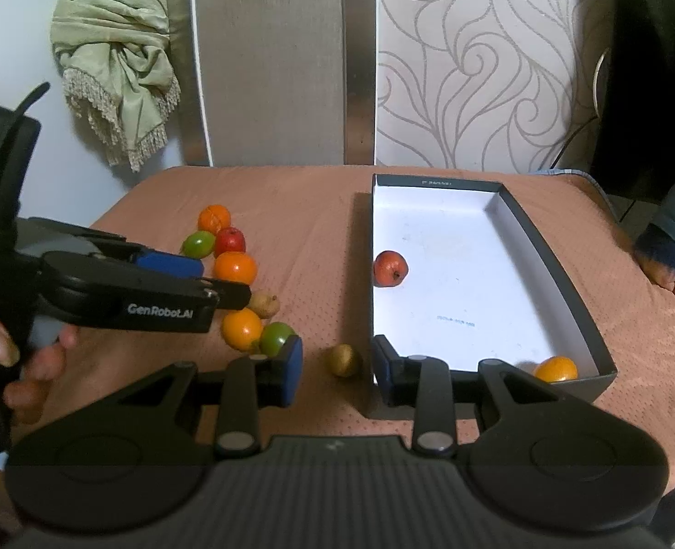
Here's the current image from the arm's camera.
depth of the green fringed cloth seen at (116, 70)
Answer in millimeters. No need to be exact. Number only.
418

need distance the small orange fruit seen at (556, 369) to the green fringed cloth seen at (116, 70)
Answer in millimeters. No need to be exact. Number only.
716

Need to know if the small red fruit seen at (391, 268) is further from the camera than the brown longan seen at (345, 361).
Yes.

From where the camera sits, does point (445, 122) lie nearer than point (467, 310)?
No.

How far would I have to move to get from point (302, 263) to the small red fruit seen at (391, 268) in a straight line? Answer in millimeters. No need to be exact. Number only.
94

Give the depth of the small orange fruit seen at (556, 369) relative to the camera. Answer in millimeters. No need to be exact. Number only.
191

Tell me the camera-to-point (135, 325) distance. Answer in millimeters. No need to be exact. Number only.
128

